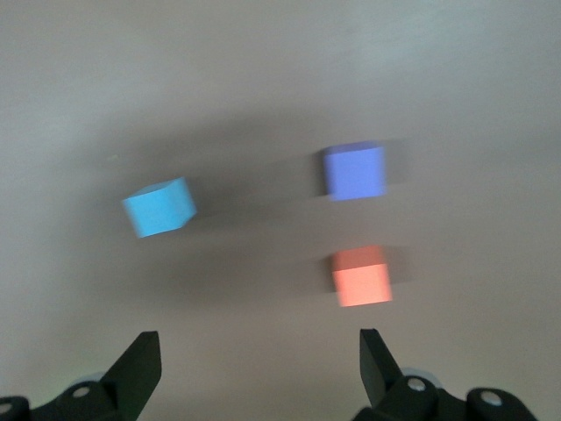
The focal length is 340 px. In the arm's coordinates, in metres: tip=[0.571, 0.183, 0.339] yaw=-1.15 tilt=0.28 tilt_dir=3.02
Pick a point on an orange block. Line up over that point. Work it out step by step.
Orange block: at (361, 276)
Where the gripper would land: (307, 169)
Error right in the image: about 0.081 m
Error up in the image: about -0.136 m
Image right, in the arm's axes = (cos(yaw), sin(yaw)) = (cos(-1.15), sin(-1.15)) = (0.408, -0.913)
Image up, in the arm's axes = (-sin(yaw), cos(yaw)) = (0.913, 0.408)
Move = error right * image right + error up * image up = 0.081 * (0.408, -0.913) + (-0.136) * (0.913, 0.408) = (-0.091, -0.129) m
Target = tip + move = (0.571, 0.183) + (-0.091, -0.129) = (0.480, 0.054) m
Length of the move = sqrt((-0.091)^2 + (-0.129)^2) = 0.158 m
Lined up to begin with (within 0.02 m)? 0.158 >= 0.02, so no
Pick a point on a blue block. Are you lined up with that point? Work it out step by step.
Blue block: at (160, 208)
Where the gripper would land: (307, 169)
Error right in the image: about -0.193 m
Error up in the image: about -0.041 m
Image right, in the arm's axes = (cos(yaw), sin(yaw)) = (cos(-1.15), sin(-1.15)) = (0.408, -0.913)
Image up, in the arm's axes = (-sin(yaw), cos(yaw)) = (0.913, 0.408)
Move = error right * image right + error up * image up = -0.193 * (0.408, -0.913) + (-0.041) * (0.913, 0.408) = (-0.116, 0.159) m
Target = tip + move = (0.571, 0.183) + (-0.116, 0.159) = (0.455, 0.342) m
Length of the move = sqrt((-0.116)^2 + 0.159^2) = 0.197 m
Lined up (within 0.02 m)? 0.197 >= 0.02, so no
